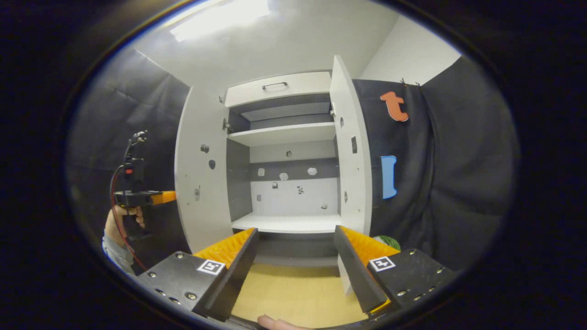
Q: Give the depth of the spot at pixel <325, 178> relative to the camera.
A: Maybe 84.1 centimetres.
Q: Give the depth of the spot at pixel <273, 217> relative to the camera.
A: Maybe 75.9 centimetres.
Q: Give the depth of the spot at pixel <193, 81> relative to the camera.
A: Maybe 171.0 centimetres.
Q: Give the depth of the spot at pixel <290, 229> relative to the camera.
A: Maybe 56.4 centimetres.
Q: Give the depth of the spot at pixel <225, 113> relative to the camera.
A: Maybe 59.2 centimetres.
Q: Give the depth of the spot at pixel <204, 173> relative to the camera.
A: Maybe 45.8 centimetres.
